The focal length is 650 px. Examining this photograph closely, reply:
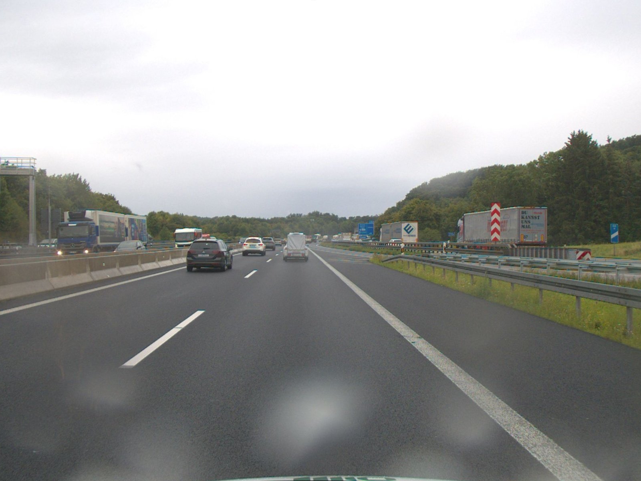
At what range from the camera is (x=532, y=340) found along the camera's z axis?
33.6 ft

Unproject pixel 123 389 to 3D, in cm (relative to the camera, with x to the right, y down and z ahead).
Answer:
(-201, 145, 660)

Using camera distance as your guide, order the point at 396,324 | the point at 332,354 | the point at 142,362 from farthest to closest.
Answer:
the point at 396,324
the point at 332,354
the point at 142,362

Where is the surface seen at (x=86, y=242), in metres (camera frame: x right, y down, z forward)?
(-18.05, 0.12, 49.55)

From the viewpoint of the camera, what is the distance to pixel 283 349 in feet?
29.9

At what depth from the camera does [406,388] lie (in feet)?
23.0

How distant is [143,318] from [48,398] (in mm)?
6145

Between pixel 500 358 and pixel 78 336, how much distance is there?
20.8ft

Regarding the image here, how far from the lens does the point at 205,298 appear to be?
1663cm

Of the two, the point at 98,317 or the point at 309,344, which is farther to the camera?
the point at 98,317

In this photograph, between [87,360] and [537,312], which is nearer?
[87,360]

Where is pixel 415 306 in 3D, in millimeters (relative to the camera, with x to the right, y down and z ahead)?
(2237, 1491, 15269)

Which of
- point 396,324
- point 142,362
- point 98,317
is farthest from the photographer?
point 98,317

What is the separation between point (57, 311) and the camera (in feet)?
43.5

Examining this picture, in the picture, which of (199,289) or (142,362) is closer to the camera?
(142,362)

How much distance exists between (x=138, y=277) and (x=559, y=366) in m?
19.6

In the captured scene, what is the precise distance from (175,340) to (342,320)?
12.4 feet

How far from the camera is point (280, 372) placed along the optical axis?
7471mm

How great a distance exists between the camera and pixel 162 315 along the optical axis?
1294 cm

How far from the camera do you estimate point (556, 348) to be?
955 cm

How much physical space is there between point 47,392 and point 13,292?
33.2 ft

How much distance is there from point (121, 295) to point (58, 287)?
2.45 meters

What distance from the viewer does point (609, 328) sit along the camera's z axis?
11260mm
